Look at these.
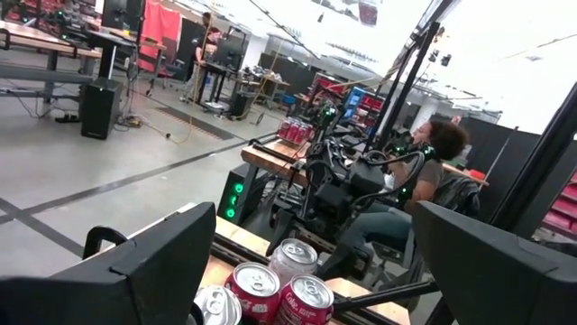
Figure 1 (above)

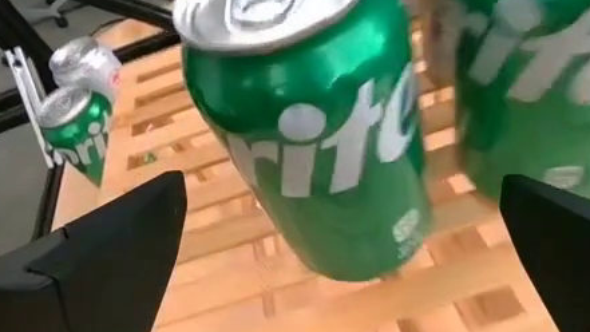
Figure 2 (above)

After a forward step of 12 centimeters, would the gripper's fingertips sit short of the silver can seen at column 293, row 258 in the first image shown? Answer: yes
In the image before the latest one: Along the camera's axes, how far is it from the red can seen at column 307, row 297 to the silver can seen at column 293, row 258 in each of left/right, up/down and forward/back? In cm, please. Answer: 1.6 centimeters to the left, 2.3 centimeters up, 6.8 centimeters forward
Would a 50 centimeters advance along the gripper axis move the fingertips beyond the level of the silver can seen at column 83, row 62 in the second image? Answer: yes
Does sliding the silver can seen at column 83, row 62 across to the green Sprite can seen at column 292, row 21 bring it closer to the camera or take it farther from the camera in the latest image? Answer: closer
